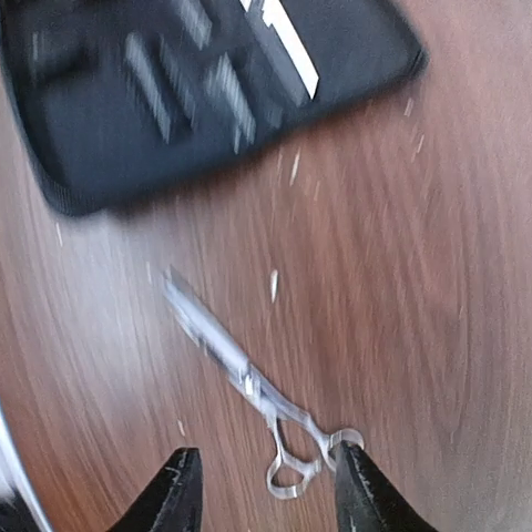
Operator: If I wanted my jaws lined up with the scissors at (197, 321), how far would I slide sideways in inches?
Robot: 1.4 inches left.
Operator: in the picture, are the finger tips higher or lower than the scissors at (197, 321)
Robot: Lower.
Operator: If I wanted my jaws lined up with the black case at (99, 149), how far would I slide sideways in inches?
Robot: 3.0 inches left.
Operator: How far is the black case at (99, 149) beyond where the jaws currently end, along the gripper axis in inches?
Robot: 4.0 inches.
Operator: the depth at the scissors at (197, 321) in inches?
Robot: 7.4 inches.
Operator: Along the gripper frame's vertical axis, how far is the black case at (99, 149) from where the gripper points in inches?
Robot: 2.9 inches up.
